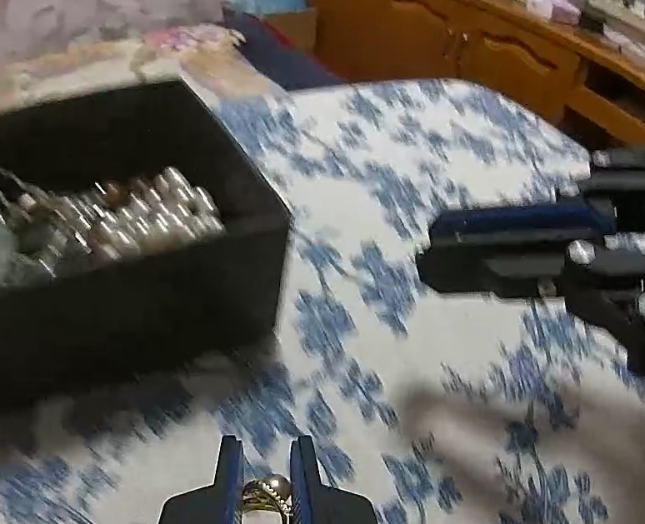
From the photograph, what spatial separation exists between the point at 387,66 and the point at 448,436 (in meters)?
1.68

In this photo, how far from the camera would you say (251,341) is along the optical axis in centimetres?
19.0

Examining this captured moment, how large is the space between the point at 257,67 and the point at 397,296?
109.5 cm

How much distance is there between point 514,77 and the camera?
1.31 meters

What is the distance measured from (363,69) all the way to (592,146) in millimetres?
859

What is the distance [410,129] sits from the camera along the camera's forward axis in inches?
14.02

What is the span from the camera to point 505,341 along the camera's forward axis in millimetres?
214

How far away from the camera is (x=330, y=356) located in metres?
0.19

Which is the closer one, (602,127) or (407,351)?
(407,351)

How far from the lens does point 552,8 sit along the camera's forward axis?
1.24 m

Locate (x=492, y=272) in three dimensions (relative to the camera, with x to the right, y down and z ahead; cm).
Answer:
(4.6, 0.2, 13.5)

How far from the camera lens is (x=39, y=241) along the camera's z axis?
0.19 meters

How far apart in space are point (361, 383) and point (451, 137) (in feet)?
0.78

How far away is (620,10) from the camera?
133.6 centimetres

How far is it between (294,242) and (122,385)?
0.11 meters

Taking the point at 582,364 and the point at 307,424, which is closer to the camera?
the point at 307,424

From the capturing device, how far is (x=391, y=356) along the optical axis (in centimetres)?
19.8

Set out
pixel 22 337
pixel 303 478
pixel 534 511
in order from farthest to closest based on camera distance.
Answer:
pixel 534 511
pixel 22 337
pixel 303 478

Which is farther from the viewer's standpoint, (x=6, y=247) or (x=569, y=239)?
(x=6, y=247)

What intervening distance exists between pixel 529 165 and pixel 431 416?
0.802 ft

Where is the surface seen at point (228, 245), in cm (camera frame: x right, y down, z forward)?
(-2.8, -0.5, 15.2)

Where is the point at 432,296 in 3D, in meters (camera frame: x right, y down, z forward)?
(0.050, 0.015, 0.228)

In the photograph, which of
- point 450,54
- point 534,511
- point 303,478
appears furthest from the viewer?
point 450,54
